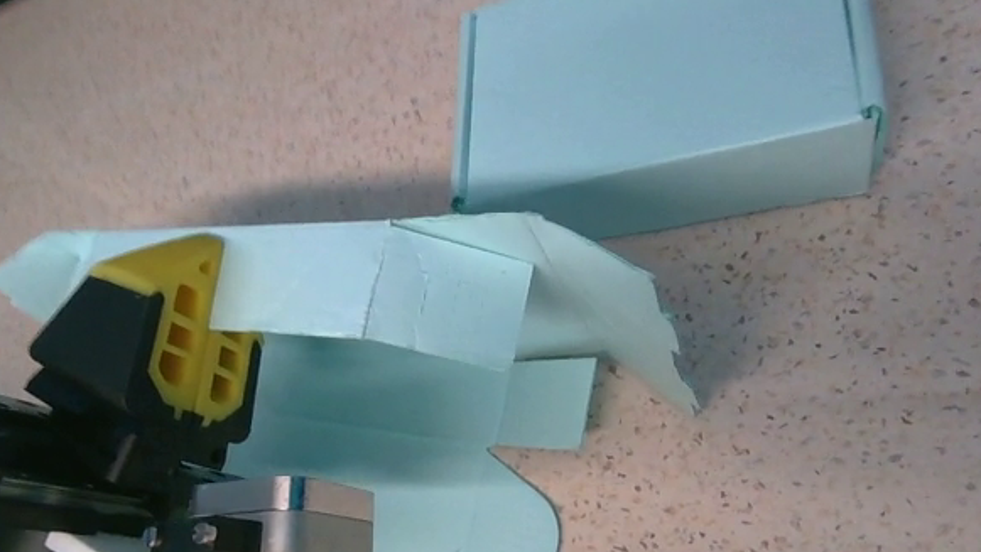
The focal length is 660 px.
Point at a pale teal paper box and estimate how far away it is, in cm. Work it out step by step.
Pixel: (645, 92)
Opposite edges: (457, 121), (878, 59)
Span in the image = √((878 − 457)² + (121 − 59)²) = 426 px
Actual span ≈ 15.1 cm
Depth = focal length × actual span / span in the image = 660 × 15.1 / 426 = 23.4 cm
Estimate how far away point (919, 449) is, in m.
0.21
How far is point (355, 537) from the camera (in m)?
0.19
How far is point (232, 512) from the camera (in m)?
0.17
